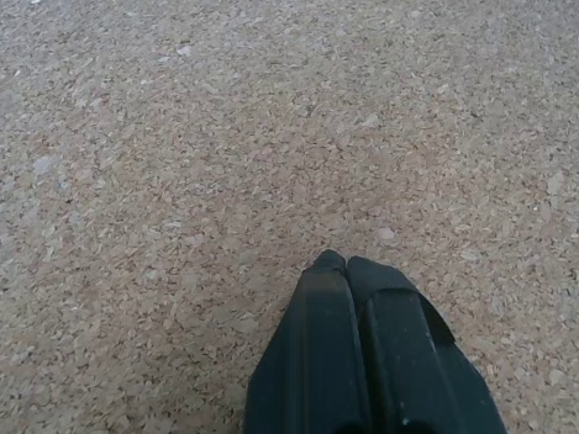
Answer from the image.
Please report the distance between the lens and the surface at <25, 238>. 113 millimeters.
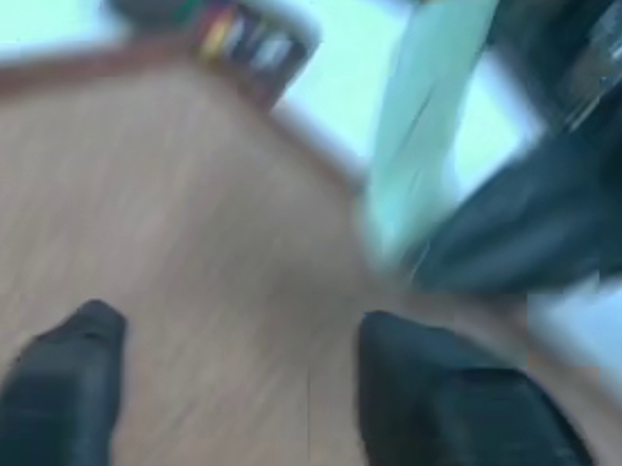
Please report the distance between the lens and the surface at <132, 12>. 410 millimeters.
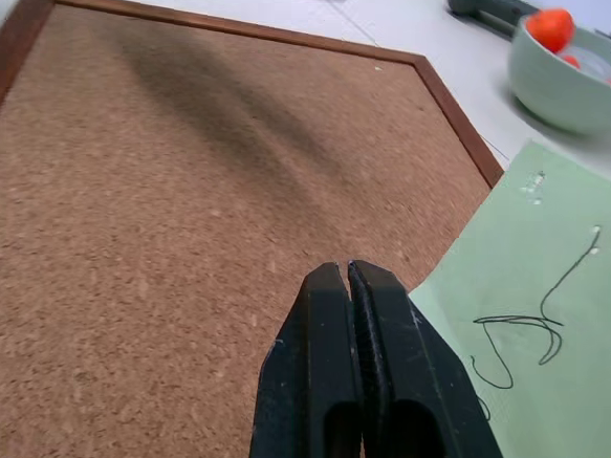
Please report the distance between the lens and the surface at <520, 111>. 351 millimeters.
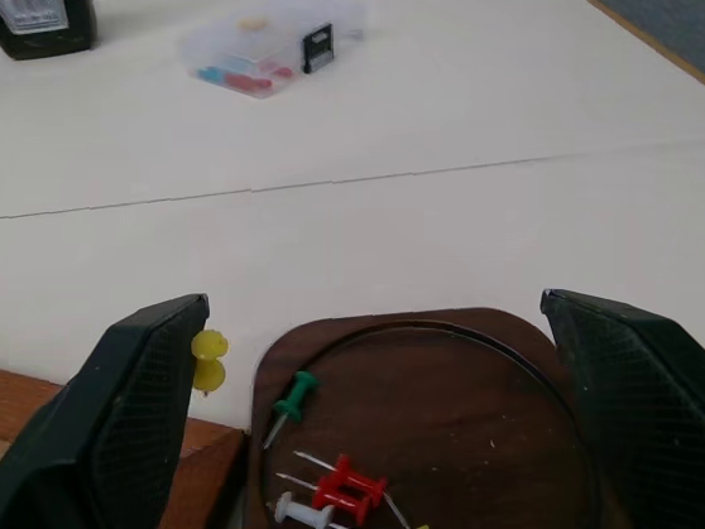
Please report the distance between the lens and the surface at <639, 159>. 245 millimeters.
